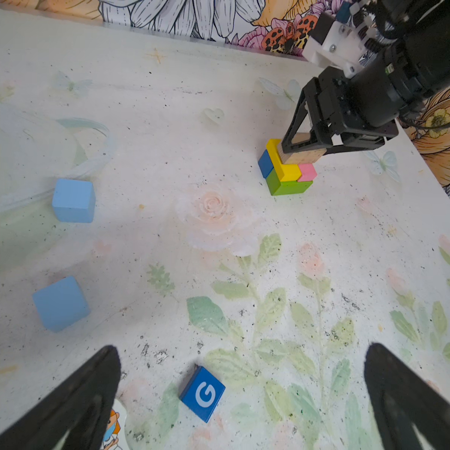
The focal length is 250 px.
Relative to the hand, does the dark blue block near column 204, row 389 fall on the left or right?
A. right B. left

B. left

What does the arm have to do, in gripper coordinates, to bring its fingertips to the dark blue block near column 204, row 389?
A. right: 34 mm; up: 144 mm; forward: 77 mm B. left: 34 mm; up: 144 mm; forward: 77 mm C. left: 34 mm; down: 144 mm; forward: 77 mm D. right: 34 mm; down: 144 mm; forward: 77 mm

C. left: 34 mm; down: 144 mm; forward: 77 mm

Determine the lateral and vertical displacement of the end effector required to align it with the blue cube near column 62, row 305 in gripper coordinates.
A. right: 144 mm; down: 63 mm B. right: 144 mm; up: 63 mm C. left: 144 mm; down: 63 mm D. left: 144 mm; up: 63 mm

C. left: 144 mm; down: 63 mm

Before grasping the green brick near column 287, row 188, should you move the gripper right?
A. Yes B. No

A. Yes

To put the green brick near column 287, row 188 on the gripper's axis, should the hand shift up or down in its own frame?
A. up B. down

B. down

